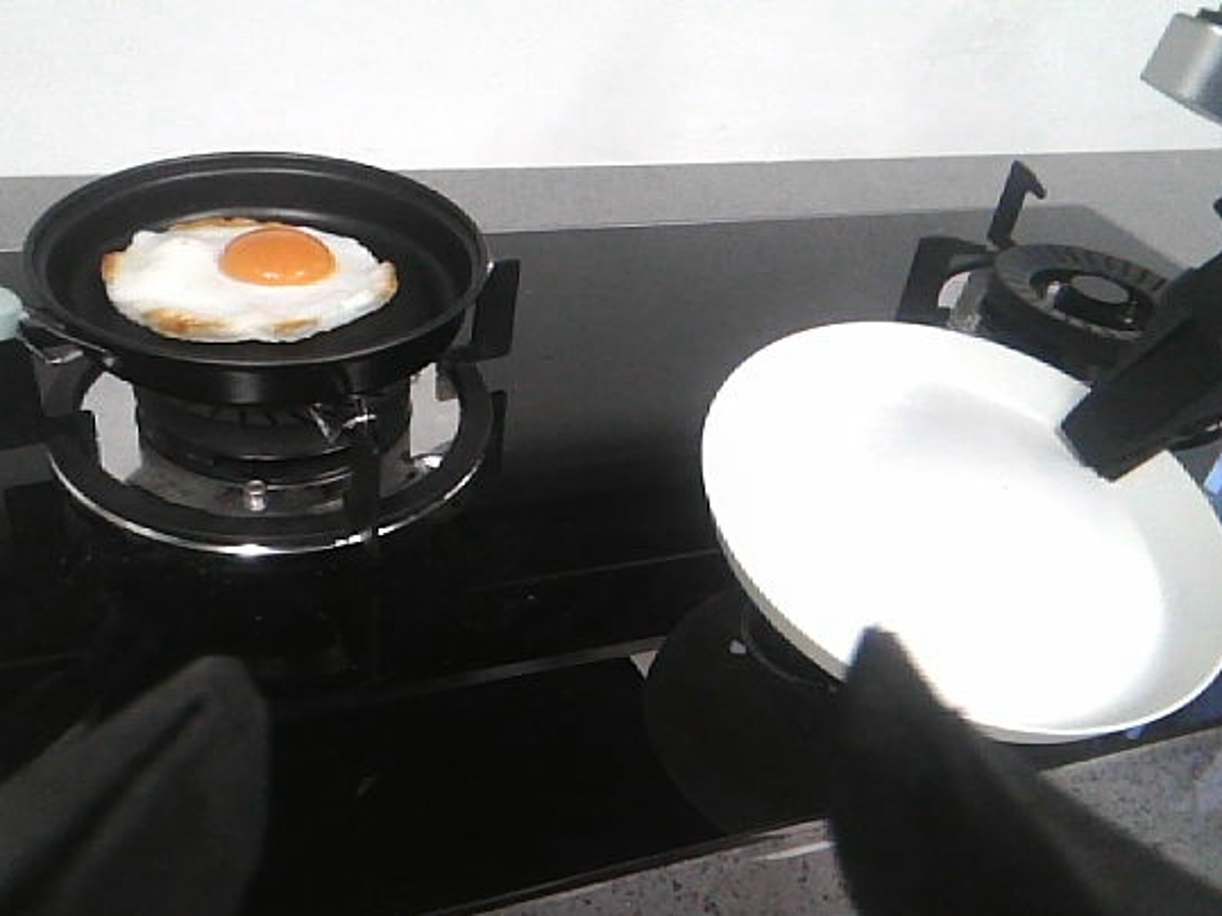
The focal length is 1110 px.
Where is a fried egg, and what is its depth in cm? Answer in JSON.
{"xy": [252, 273], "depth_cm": 42.2}
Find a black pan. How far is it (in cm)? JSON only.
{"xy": [431, 252], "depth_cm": 45.2}
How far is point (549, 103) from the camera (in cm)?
71.3
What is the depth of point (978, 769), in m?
0.087
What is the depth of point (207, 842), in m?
0.094
